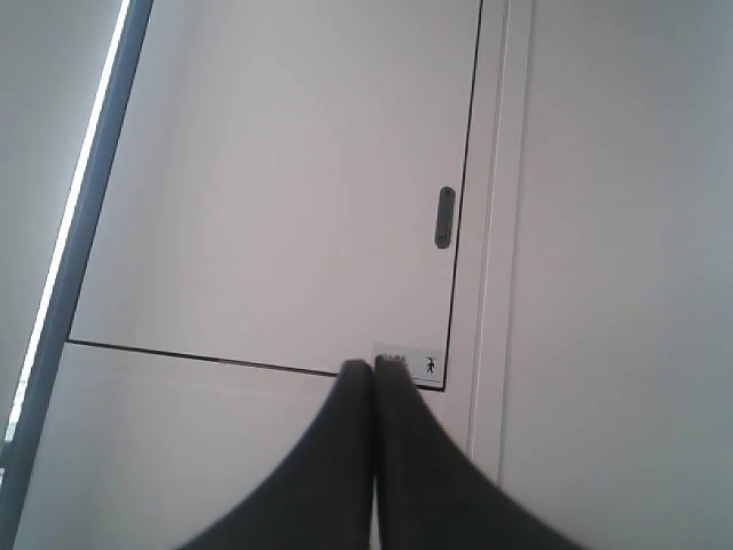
Prompt: depth of the door at (276, 172)
No need to be exact.
Response: approximately 965 millimeters

Prompt: Work out how far the surface at (617, 339) is from the camera's viewpoint. No need to be exact.
Response: approximately 936 millimeters

Prompt: Is the surface at (301, 20) less than 2000 millimeters away from where the picture was taken? Reply YES or NO.
Response: YES

Prompt: From this vantage point, how far off is the surface at (463, 18)? No need to be exact.
Response: approximately 1018 millimeters

Prompt: What's the distance to the surface at (644, 422) from the camera position? No need to be exact.
Response: approximately 917 millimeters

Prompt: camera to the surface at (529, 117) distance pls
No need to be exact.
Response: approximately 995 millimeters

Prompt: i need the depth for the surface at (46, 464)
No need to be exact.
Response: approximately 907 millimeters

Prompt: Say the depth of the surface at (467, 138). No need to be exact.
Response: approximately 984 millimeters

